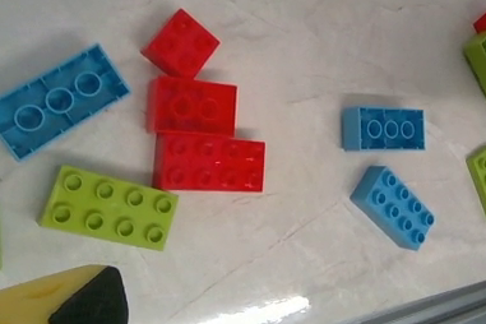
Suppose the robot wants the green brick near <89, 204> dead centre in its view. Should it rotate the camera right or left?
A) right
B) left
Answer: B
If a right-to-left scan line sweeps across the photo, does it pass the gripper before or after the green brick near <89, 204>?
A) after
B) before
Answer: B
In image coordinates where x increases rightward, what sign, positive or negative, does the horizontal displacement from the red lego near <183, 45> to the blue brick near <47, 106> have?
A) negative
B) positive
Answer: A
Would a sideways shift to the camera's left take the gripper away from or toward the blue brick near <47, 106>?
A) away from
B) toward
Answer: B
